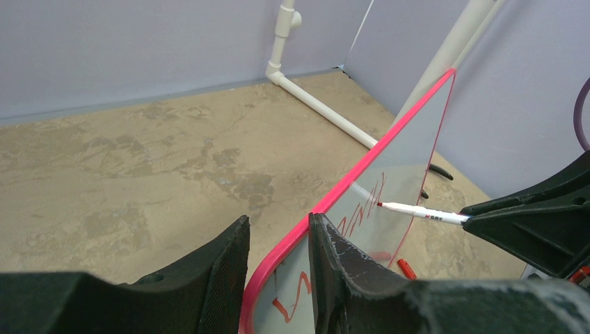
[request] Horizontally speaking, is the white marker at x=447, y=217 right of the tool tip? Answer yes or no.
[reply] yes
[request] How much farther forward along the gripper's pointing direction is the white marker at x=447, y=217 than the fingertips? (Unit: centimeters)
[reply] 6.3 centimeters more.
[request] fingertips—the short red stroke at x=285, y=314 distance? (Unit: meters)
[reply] I estimate 0.057 meters.
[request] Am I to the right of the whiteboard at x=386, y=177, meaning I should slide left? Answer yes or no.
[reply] no
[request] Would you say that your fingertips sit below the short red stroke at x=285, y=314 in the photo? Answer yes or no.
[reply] No.
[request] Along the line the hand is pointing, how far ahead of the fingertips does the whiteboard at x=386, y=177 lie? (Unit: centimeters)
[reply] About 8.4 centimeters.
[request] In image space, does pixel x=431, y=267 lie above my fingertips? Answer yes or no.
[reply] No.
